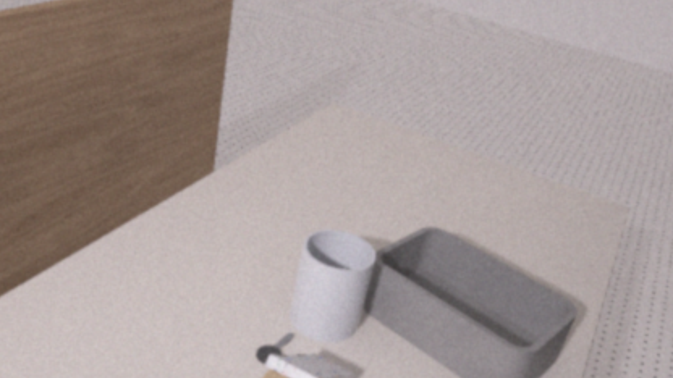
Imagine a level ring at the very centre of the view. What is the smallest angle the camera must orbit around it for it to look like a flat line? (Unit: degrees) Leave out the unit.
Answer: 28
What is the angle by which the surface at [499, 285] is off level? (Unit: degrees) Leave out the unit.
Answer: 90
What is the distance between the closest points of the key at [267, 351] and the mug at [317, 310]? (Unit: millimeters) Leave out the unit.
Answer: 10
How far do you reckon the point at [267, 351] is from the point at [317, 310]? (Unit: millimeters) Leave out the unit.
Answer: 64
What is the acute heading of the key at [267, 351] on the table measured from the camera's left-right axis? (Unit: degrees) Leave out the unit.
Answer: 50
